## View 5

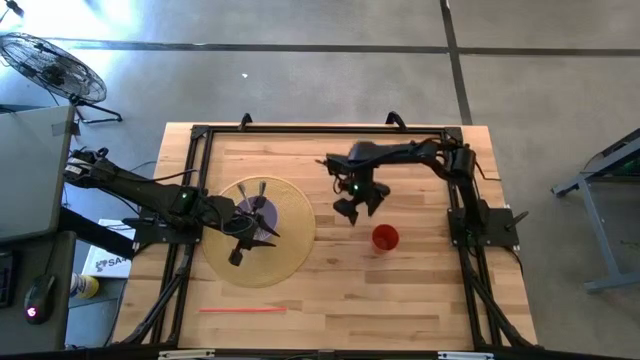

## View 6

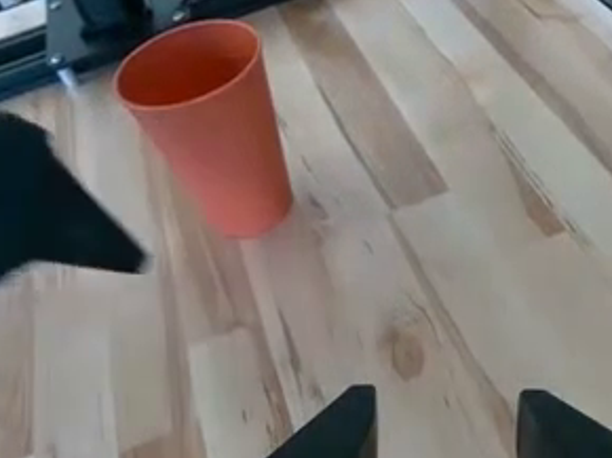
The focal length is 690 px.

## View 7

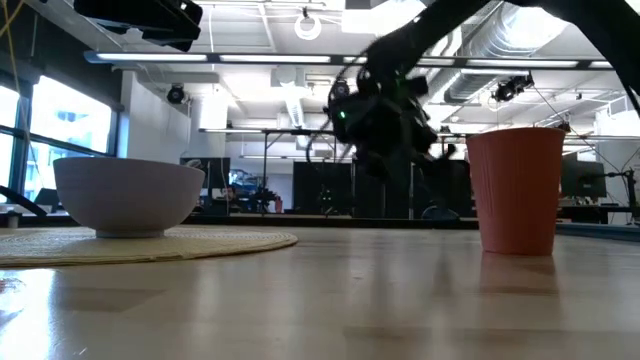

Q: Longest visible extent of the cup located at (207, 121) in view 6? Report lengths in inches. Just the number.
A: 4.8
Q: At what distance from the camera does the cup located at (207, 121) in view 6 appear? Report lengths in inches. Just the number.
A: 14.0
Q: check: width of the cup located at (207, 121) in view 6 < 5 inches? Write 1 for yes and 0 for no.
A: 1
